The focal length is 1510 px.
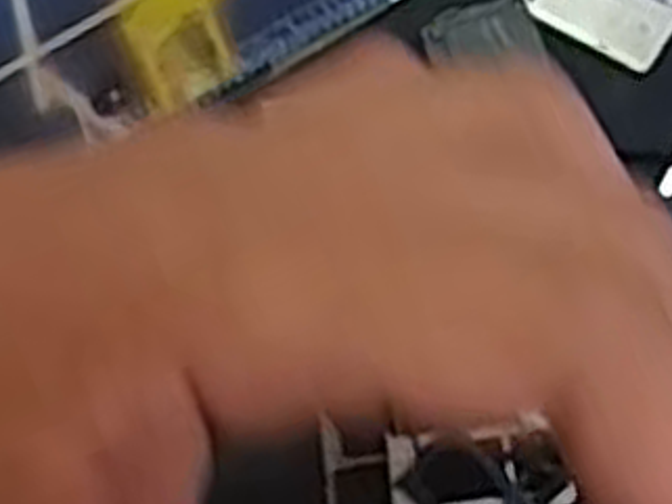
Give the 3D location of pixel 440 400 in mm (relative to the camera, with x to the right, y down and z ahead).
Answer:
(11, 15, 153)

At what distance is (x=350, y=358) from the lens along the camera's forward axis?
151mm

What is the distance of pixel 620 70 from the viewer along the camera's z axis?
28.8 cm

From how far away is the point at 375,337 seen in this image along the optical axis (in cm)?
15.1

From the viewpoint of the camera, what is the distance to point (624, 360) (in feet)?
0.493

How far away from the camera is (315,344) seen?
0.151 m

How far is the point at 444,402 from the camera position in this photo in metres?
0.154

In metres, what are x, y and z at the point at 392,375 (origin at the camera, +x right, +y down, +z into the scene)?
(0.006, 0.012, 0.152)

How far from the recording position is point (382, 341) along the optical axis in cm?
15.1

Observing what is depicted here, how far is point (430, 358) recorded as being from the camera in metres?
0.151

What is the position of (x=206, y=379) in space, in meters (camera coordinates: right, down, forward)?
(-0.013, 0.013, 0.151)

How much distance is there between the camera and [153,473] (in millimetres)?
153
